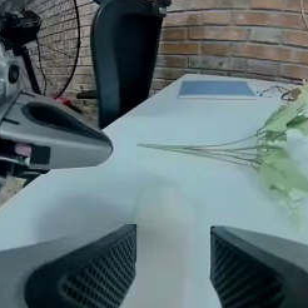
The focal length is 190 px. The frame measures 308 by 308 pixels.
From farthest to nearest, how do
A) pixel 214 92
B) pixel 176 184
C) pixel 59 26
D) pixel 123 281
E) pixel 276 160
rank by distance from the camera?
pixel 59 26 > pixel 214 92 > pixel 176 184 > pixel 276 160 > pixel 123 281

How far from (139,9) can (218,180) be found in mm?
394

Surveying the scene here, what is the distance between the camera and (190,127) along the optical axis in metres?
0.379

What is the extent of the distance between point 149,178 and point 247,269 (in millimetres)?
213

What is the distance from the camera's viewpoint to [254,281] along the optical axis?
0.068 m

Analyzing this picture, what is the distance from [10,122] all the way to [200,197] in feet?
0.722

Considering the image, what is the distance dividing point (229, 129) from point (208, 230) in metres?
0.222

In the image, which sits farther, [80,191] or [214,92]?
[214,92]

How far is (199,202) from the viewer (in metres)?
0.233

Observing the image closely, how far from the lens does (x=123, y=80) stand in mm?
431

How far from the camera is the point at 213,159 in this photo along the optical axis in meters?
0.293

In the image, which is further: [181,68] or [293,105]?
[181,68]

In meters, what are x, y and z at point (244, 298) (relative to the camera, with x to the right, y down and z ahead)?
(0.041, 0.071, 0.074)

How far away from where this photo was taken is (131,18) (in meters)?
0.344

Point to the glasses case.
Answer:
(161, 288)

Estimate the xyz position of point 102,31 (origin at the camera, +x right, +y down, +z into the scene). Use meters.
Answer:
(-0.097, -0.215, 0.297)

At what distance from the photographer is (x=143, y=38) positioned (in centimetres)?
47.2

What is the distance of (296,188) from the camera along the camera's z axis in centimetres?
16.6
